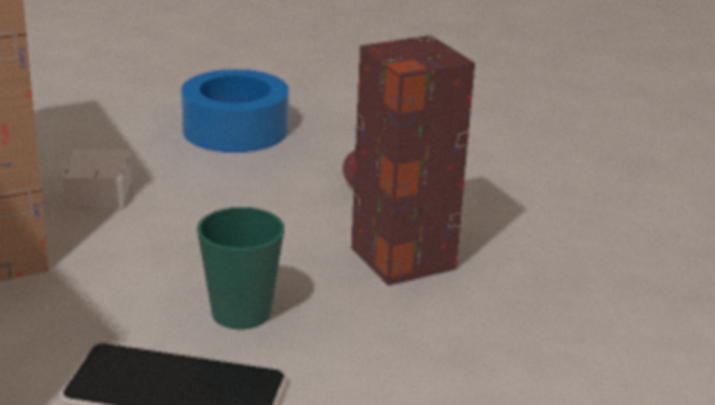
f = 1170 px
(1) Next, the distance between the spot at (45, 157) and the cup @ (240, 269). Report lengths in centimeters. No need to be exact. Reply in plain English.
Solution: The distance separating the spot at (45, 157) and the cup @ (240, 269) is roughly 38 centimeters.
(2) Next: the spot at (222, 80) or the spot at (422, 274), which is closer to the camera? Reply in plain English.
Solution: Of the spot at (222, 80) and the spot at (422, 274), the one in front from the camera's view is the spot at (422, 274).
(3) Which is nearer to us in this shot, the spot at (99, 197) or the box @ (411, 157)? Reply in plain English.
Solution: Comparing how far the spot at (99, 197) and the box @ (411, 157) are from the camera, the nearer is the box @ (411, 157).
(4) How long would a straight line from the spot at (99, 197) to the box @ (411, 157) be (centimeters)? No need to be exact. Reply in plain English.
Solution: The segment joining the spot at (99, 197) and the box @ (411, 157) has a length of 32 centimeters.
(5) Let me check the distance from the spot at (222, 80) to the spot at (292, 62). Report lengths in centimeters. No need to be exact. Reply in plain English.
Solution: The spot at (222, 80) and the spot at (292, 62) are 19 centimeters apart.
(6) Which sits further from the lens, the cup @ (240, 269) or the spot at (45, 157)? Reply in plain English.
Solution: Of the spot at (45, 157) and the cup @ (240, 269), the camera is farther from the spot at (45, 157).
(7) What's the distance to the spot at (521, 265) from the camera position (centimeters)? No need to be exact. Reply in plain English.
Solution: The z-distance from the camera to the spot at (521, 265) is 103 centimeters.
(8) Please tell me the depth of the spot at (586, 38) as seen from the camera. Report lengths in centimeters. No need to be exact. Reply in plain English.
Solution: The spot at (586, 38) is at a depth of 155 centimeters.
